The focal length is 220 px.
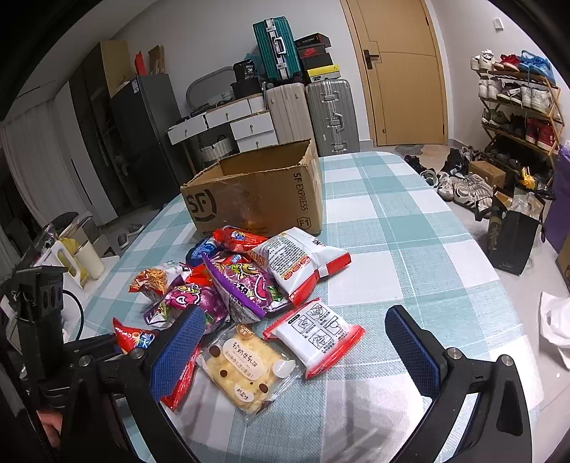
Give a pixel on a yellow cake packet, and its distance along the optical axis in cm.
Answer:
(246, 367), 15.8 cm

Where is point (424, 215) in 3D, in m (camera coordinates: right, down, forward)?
(0.192, -0.046, 0.282)

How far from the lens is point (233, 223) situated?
12.14 inches

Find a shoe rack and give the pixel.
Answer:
[517, 107]

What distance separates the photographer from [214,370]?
16.0cm

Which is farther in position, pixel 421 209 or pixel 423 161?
pixel 423 161

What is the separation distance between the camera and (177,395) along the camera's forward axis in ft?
0.452

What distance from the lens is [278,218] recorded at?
28.9 cm

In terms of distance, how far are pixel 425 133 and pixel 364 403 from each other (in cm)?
255.6

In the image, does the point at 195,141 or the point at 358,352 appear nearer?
the point at 358,352

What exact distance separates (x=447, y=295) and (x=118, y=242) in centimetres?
234.1

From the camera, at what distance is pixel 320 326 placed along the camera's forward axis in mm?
167

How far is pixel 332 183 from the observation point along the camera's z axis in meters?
0.424

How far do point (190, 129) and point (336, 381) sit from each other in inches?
79.02

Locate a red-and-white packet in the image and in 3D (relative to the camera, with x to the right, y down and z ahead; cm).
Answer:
[317,335], at (1.8, 6.9, 16.1)

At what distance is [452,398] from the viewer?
1.59 inches

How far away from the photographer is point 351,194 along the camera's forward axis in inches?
14.58

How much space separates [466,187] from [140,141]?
106.50 inches

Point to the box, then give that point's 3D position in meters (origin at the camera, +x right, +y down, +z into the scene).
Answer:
[257,192], at (-0.048, -0.068, 0.269)

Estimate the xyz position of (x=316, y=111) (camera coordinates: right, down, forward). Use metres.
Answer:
(0.166, -1.036, 1.438)

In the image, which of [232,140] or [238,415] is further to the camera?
[232,140]
